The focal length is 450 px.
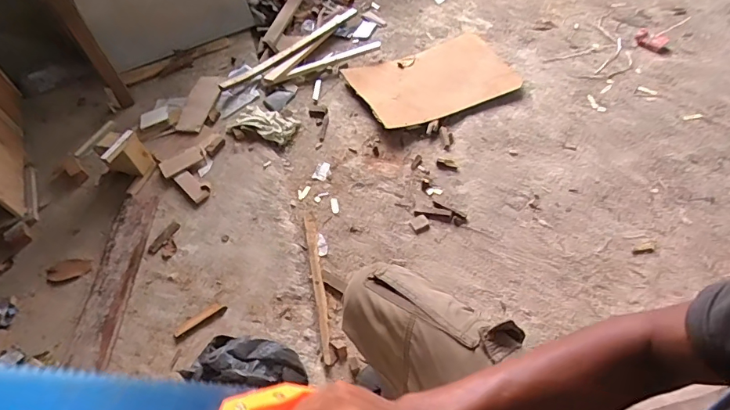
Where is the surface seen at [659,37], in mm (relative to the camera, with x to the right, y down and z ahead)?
(1090, -618, 1676)

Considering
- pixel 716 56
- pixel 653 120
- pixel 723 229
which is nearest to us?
pixel 723 229

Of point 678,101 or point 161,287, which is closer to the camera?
point 161,287

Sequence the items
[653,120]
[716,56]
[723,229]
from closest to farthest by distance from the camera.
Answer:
[723,229], [653,120], [716,56]

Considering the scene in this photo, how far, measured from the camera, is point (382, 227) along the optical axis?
1.303 meters

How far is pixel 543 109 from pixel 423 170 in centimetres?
47.4

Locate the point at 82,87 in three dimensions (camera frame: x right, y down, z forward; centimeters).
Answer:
(-110.0, -45.9, 176.7)

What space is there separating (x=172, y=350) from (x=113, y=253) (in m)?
0.374

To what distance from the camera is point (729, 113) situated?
1410 mm

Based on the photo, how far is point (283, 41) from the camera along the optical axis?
1898 millimetres

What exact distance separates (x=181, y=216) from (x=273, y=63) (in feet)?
2.319

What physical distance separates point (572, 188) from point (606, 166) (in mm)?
141

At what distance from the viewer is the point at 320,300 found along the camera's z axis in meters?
1.171

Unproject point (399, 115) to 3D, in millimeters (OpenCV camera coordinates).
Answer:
(119, -307, 1553)

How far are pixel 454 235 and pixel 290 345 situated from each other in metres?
0.526

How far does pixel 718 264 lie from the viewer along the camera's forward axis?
44.28 inches

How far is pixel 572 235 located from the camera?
1226 mm

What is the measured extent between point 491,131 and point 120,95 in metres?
1.328

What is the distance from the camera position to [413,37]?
5.929 ft

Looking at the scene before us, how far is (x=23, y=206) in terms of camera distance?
1.415 meters

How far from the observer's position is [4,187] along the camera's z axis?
4.482ft

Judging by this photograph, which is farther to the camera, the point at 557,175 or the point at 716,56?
the point at 716,56
